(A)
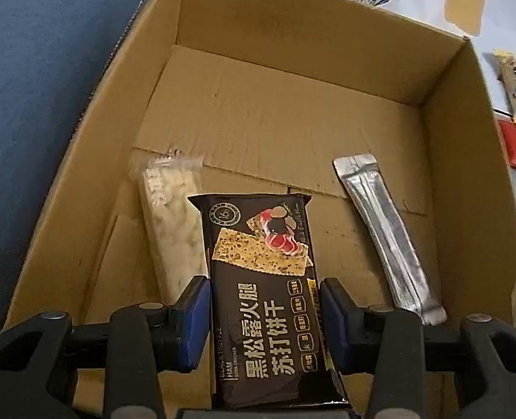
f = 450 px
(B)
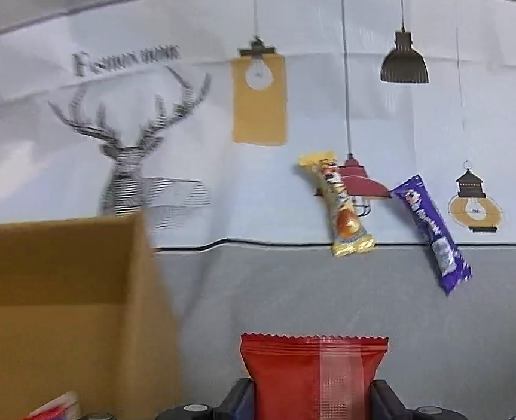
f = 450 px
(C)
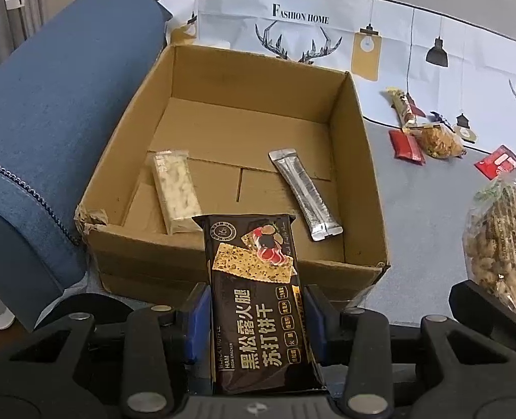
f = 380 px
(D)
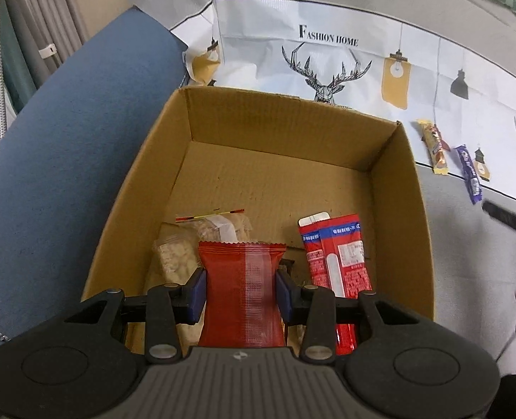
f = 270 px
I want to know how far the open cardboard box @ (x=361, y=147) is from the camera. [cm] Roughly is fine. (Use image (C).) 44 cm
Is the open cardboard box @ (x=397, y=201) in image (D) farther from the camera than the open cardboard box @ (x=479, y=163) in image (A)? No
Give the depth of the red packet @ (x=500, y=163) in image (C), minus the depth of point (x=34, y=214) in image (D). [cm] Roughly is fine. 47 cm
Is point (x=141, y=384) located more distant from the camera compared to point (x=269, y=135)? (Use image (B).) No
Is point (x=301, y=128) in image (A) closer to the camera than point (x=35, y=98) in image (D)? No
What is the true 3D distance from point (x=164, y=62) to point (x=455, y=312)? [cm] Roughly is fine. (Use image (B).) 40 cm
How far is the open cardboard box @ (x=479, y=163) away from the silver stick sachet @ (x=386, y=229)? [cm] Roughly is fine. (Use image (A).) 9 cm
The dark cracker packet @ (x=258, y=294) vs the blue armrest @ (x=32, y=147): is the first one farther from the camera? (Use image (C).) No
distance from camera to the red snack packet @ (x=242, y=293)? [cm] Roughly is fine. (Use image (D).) 13 cm
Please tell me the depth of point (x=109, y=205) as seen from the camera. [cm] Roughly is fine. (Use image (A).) 30 cm
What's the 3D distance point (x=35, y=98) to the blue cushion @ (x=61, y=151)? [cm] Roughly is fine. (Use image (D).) 12 cm
